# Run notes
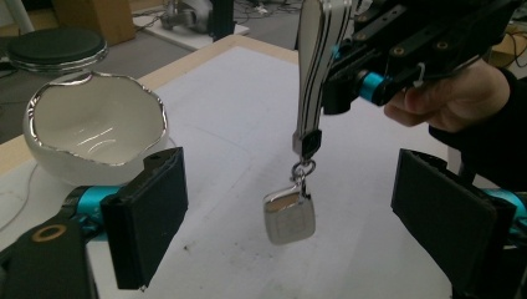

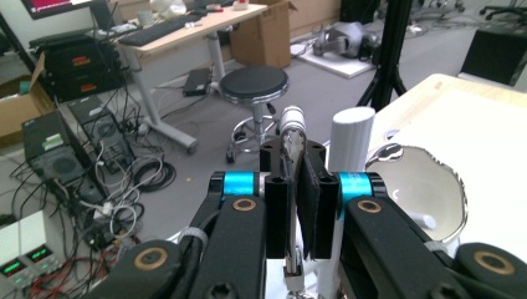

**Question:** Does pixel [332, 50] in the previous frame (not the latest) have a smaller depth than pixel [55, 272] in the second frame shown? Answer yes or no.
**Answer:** yes

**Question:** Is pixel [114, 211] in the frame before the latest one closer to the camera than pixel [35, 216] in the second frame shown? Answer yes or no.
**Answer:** yes

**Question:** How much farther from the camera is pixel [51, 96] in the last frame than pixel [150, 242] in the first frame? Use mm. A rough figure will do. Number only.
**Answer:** 2078

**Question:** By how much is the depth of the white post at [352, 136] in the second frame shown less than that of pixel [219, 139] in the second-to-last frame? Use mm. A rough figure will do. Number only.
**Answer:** 279

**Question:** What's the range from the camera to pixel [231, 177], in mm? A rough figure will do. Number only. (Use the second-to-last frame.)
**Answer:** 359

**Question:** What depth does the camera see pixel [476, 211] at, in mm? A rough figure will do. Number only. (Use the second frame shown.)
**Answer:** 383

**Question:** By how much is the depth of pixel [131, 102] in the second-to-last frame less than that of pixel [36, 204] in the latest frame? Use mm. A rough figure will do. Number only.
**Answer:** 1062

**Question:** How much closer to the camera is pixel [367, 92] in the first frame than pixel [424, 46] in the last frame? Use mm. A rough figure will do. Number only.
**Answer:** 2358

